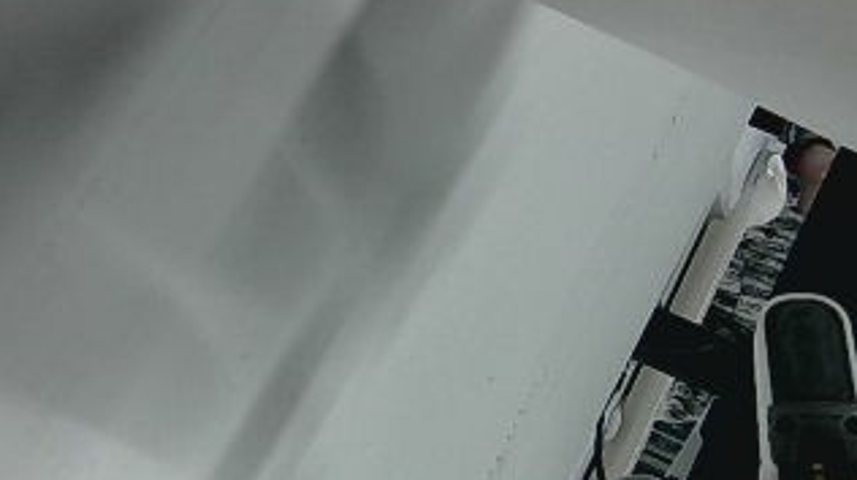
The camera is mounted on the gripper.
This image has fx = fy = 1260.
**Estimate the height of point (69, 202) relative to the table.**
Its height is 0.0 inches.

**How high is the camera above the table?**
The camera is at 4.4 inches.

